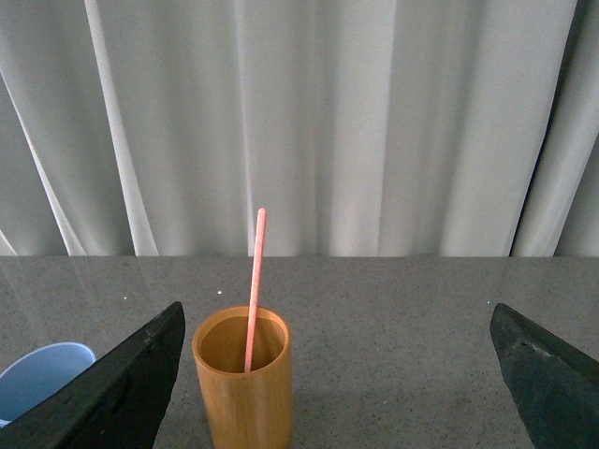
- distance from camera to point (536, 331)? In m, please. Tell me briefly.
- The distance between the lens and point (536, 331) is 0.085 metres.
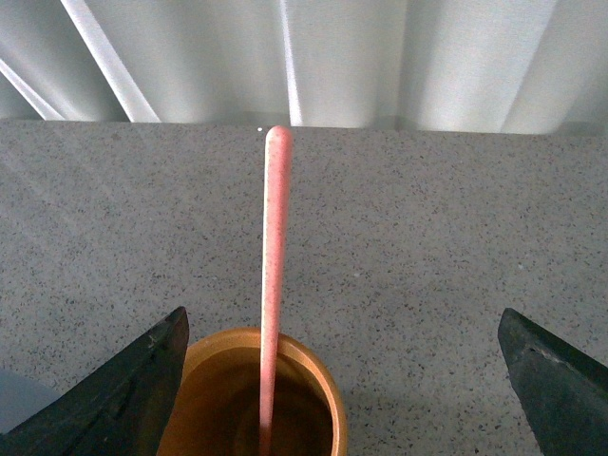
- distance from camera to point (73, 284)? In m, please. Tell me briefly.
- The distance between the lens and point (73, 284) is 0.337 metres.
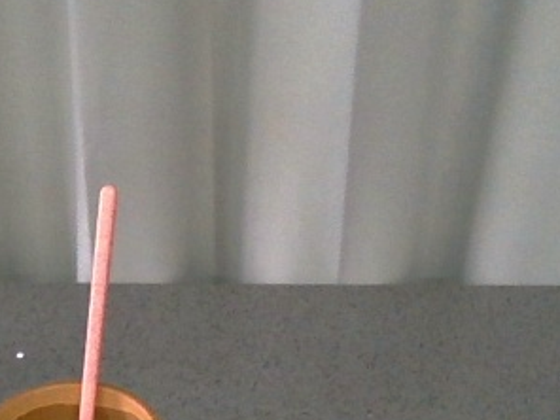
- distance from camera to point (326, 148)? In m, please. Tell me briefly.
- The distance between the lens and point (326, 148) is 0.584 metres.
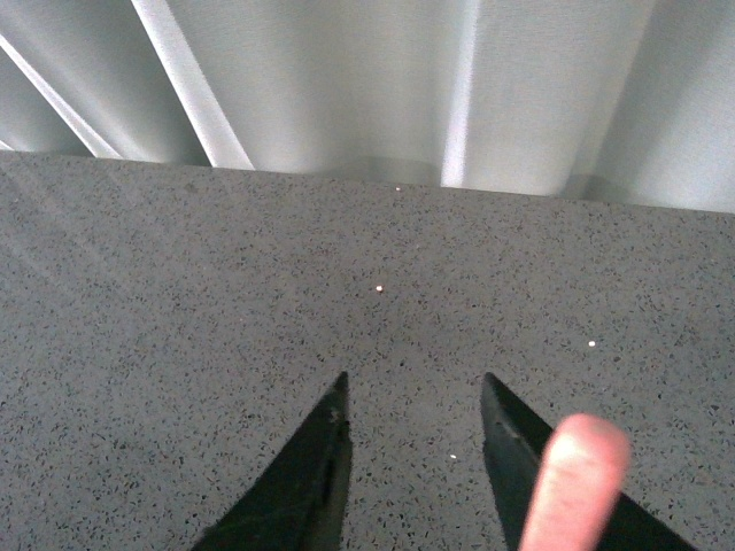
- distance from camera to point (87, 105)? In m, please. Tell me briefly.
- The distance between the lens and point (87, 105) is 0.355 metres.
